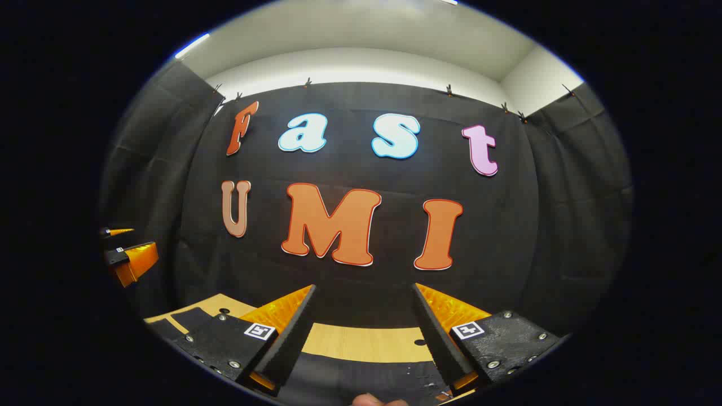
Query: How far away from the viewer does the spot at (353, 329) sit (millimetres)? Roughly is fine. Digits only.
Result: 604
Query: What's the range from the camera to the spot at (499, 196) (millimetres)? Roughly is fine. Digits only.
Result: 595
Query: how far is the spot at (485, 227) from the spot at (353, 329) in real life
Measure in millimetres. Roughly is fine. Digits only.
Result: 721
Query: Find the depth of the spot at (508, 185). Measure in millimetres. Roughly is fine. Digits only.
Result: 595
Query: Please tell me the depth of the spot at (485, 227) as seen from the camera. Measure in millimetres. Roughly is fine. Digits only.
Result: 591
